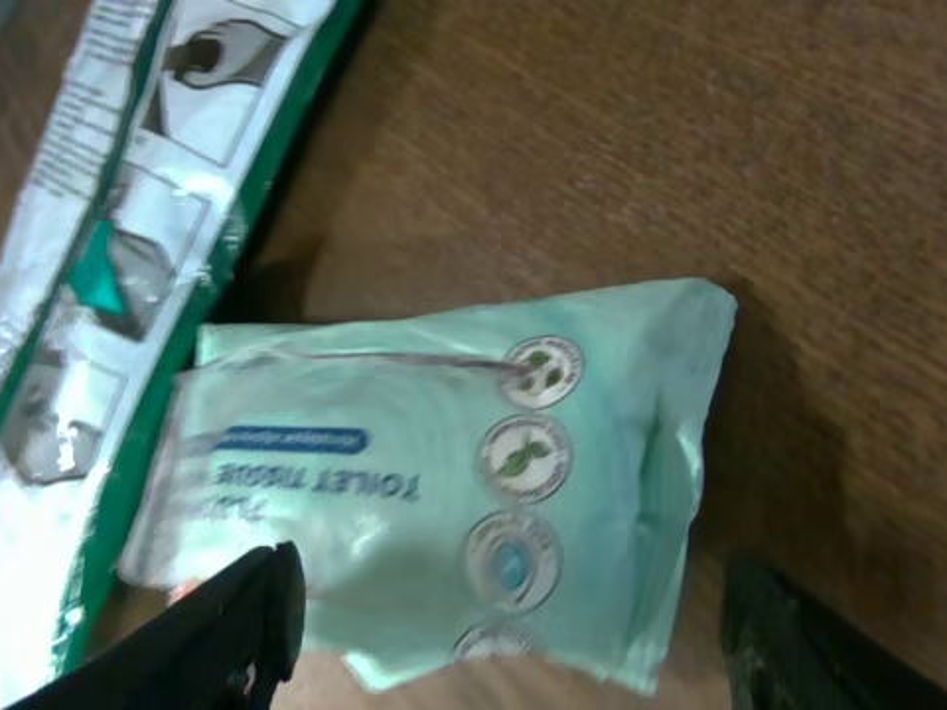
Tell me if the tool tip is pointed at the wipes pack at (464, 444) with no more than 1.3 inches of miss. Yes
Along the approach axis, how far is the wipes pack at (464, 444) ahead of the jaws (inches)? Digits only. 0.5
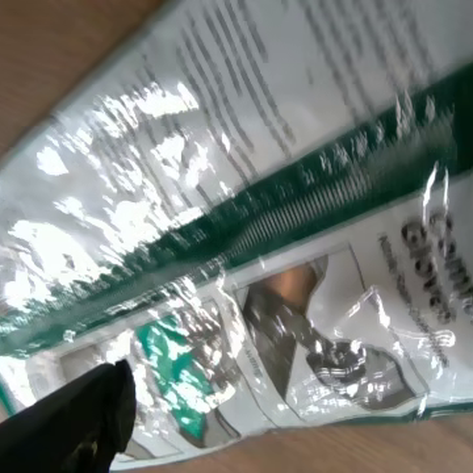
Along the approach axis, how far is the green packet at (292, 248) ahead of the jaws (inches)? Digits only. 1.7
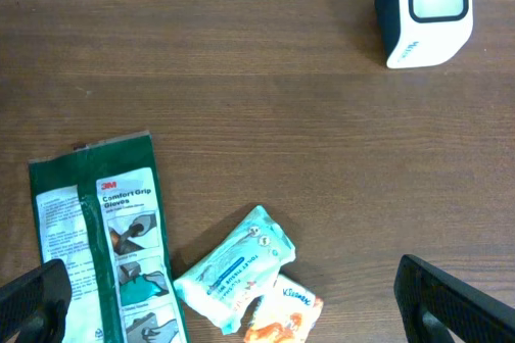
Along the approach axis, how far is the orange packet at (289, 307) ahead of the jaws (inches)? Digits only. 6.2
